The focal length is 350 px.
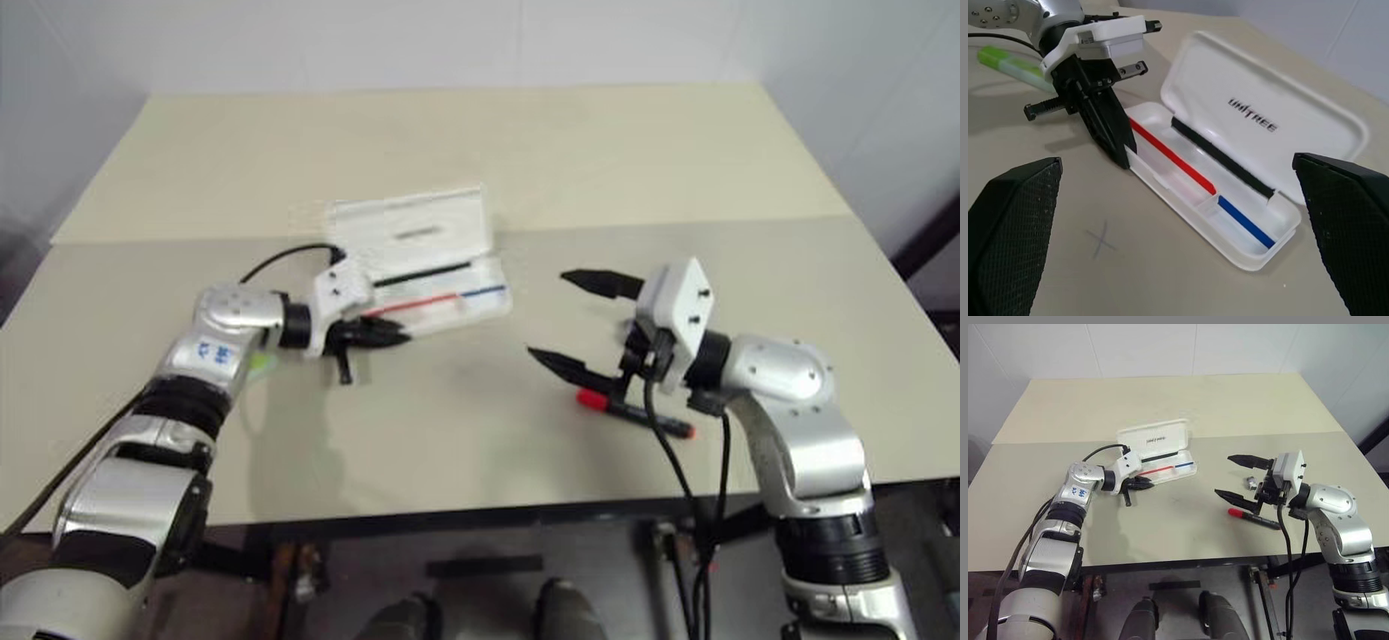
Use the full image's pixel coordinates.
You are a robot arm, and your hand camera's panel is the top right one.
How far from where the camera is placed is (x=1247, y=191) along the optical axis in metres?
0.324

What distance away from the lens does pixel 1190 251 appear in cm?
26.2

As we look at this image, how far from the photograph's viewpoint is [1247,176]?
324mm

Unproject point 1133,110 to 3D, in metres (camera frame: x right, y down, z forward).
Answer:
(-0.046, -0.049, 0.347)

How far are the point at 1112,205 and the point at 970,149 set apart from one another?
4.96 inches

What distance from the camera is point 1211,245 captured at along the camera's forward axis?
0.271 m

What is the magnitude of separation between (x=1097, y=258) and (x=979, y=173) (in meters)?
0.115

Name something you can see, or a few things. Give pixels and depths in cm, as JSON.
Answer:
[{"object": "black strip", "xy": [1221, 160], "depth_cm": 33.7}]

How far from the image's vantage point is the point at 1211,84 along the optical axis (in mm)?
357

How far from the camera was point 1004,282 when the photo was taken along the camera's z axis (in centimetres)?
6.3

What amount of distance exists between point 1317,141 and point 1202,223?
13.3 cm

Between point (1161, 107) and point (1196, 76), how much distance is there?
5.0 centimetres

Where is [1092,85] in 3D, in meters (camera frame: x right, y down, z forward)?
(-0.073, -0.062, 0.283)

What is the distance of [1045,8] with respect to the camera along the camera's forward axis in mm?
282

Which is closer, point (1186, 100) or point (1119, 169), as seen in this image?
point (1119, 169)

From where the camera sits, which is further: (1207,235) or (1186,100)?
(1186,100)

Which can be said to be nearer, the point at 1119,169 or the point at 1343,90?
the point at 1119,169

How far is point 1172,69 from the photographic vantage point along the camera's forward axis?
37.4cm
